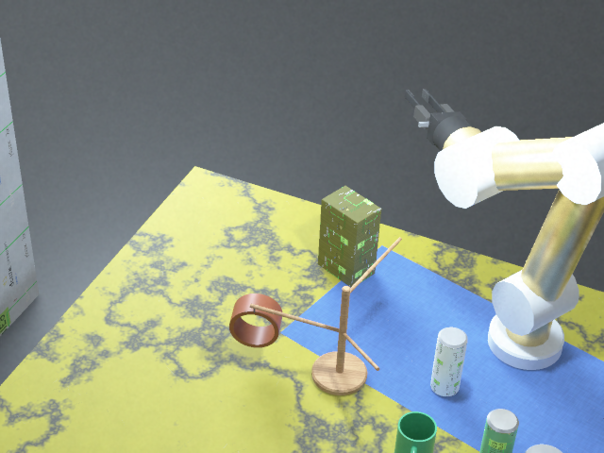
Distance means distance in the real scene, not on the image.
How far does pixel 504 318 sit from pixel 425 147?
5.615 feet

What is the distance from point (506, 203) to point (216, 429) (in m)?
1.795

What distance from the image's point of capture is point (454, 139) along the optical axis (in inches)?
79.34

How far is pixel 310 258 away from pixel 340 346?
1.141 feet

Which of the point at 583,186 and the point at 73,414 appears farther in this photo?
the point at 73,414

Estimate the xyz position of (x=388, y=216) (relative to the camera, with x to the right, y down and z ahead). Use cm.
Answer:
(26.3, -3.0, 353.1)

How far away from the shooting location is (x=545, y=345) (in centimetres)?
218.2

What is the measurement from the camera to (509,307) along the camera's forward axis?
2.131 m

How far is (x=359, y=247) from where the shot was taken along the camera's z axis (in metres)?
2.276

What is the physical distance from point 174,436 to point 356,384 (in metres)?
0.344

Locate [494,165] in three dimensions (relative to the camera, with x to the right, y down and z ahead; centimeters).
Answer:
(32.1, -10.2, 194.0)

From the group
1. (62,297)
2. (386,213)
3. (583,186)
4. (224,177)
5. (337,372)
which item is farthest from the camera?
(386,213)

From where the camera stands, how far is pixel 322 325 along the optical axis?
207.4 cm

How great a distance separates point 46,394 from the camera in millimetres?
2094

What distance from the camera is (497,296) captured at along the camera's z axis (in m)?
2.148

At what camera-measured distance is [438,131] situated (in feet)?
6.786

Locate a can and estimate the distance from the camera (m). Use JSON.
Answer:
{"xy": [448, 361], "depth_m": 2.059}

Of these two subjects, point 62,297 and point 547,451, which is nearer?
point 547,451
